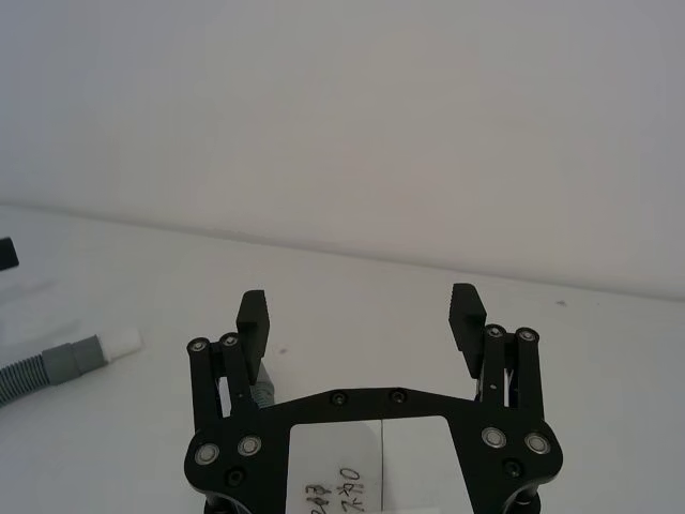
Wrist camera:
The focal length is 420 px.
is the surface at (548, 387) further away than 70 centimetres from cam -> No.
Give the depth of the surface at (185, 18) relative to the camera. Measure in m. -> 0.397 metres.
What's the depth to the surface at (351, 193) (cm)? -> 44.8 centimetres.
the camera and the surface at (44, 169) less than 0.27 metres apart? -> No.
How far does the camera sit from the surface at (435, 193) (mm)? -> 427 millimetres.
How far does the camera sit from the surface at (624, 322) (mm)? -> 394 millimetres.
